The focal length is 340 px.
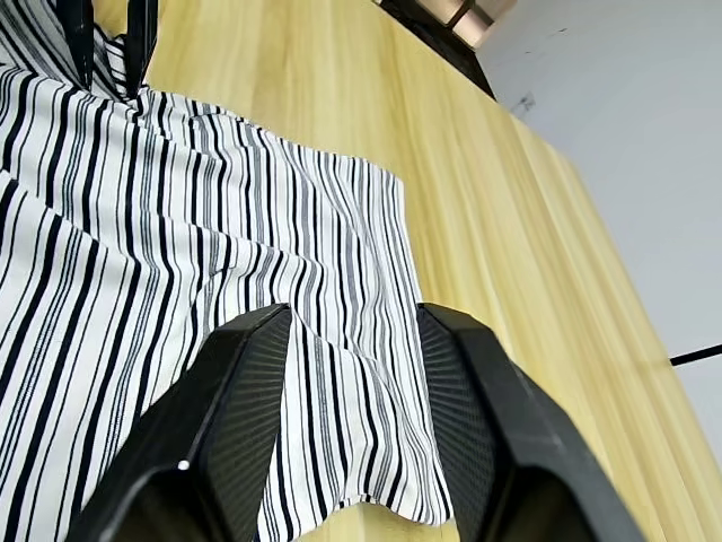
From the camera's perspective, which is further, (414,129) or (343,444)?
(414,129)

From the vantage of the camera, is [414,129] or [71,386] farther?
[414,129]

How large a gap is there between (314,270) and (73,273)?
135 mm

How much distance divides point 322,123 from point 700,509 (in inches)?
27.42

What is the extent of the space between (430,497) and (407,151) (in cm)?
36.7

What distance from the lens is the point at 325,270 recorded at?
25.9cm

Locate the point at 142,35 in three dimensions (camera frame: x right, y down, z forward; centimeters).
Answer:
(-14.0, -16.3, 21.7)

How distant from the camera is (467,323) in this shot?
0.263 ft

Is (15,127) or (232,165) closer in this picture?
(15,127)

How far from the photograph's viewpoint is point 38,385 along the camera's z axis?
0.142m

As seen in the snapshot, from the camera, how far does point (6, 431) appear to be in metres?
0.130

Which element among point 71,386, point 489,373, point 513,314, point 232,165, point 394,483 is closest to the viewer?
point 489,373

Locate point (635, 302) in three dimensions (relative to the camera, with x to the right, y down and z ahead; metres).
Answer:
(0.552, 0.023, 0.688)

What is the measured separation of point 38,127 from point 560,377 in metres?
0.489

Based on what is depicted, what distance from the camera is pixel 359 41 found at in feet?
1.574

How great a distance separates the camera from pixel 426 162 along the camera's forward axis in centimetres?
44.1

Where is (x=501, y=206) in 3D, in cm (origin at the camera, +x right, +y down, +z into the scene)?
(21.3, -12.8, 51.9)

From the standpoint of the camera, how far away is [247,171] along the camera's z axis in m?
0.254

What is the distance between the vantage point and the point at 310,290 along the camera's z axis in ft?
0.795

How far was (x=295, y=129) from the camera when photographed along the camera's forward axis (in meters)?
0.318

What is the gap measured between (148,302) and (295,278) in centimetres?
8.9

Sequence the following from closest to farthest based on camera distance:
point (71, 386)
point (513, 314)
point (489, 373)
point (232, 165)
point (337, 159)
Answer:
1. point (489, 373)
2. point (71, 386)
3. point (232, 165)
4. point (337, 159)
5. point (513, 314)

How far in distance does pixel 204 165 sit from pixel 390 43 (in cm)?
46.2
